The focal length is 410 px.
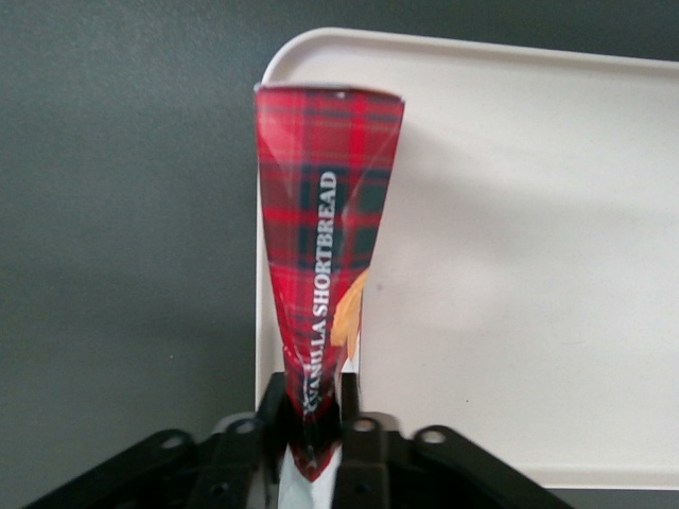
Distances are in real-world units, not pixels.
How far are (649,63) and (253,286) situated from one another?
23.8 centimetres

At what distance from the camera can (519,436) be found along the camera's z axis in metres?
0.273

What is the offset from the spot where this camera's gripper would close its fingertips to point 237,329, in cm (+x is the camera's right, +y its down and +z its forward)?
(-5.0, -1.2, 7.9)

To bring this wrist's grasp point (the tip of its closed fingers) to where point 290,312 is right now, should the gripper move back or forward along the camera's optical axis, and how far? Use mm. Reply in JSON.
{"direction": "back", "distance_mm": 44}

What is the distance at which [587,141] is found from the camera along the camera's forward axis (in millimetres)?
218

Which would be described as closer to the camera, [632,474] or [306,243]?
[306,243]

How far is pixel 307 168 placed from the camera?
0.341 feet

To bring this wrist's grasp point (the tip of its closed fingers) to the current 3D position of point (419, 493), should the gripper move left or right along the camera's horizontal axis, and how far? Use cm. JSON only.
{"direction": "right", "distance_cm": 3.2}

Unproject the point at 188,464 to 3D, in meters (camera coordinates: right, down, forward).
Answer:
(-0.040, 0.053, 0.106)

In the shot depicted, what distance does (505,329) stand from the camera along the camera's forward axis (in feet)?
0.817

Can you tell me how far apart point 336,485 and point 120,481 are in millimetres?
50

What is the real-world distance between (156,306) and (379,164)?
18.1 cm

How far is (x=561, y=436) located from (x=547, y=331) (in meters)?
0.082

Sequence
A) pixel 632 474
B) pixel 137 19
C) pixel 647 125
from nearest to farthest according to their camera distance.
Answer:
pixel 137 19 → pixel 647 125 → pixel 632 474

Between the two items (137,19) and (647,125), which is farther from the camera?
(647,125)

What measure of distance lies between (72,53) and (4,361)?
17.9 centimetres

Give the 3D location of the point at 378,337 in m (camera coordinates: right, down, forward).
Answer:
(0.021, 0.046, 0.245)

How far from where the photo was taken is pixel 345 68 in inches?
7.90

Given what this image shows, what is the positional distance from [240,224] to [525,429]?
0.742ft

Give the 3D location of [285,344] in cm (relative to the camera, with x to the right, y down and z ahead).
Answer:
(-1.7, 2.6, 12.6)

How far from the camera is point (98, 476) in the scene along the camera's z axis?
9.6 cm

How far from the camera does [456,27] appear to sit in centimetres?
19.9

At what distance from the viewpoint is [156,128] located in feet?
0.676

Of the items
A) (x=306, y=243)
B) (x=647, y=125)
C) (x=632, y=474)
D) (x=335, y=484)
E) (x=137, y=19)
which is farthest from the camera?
(x=632, y=474)

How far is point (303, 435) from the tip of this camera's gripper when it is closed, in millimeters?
30

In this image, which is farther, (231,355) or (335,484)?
(231,355)

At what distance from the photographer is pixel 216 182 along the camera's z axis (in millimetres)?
216
